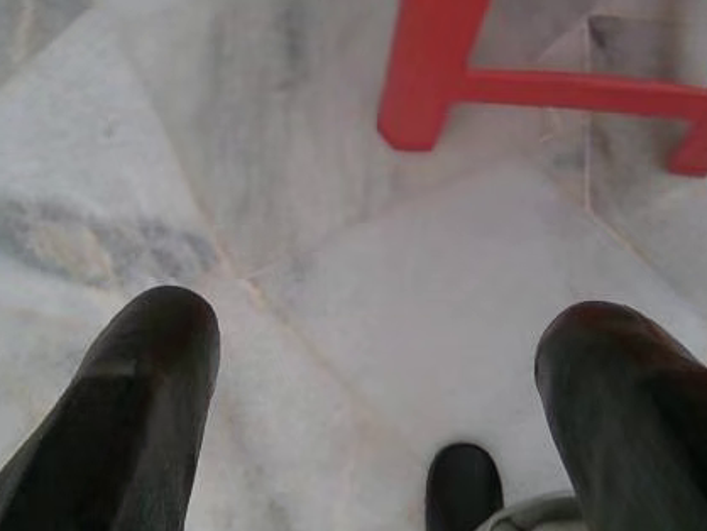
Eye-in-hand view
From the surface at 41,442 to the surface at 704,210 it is 72.9 centimetres.
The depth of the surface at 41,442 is 6.4 centimetres.
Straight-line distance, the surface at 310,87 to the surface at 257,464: 38.7 centimetres.
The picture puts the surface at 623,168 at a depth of 69.7 centimetres.
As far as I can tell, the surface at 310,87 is 73.1 centimetres from the camera.
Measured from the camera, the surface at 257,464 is 64.9 centimetres away.
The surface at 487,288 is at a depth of 67.4 centimetres.
